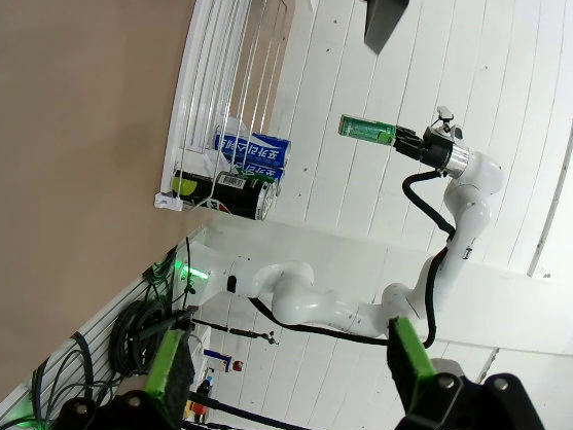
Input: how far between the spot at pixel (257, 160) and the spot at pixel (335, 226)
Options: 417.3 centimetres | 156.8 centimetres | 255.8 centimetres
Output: 156.8 centimetres
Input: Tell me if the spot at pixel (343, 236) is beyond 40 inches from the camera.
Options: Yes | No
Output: Yes
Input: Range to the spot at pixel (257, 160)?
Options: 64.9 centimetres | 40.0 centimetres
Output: 64.9 centimetres
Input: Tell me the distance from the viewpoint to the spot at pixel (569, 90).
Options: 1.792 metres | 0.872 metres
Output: 1.792 metres
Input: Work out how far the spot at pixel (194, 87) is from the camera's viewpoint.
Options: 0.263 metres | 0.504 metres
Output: 0.504 metres
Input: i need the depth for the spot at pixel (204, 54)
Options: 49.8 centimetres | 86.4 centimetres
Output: 49.8 centimetres
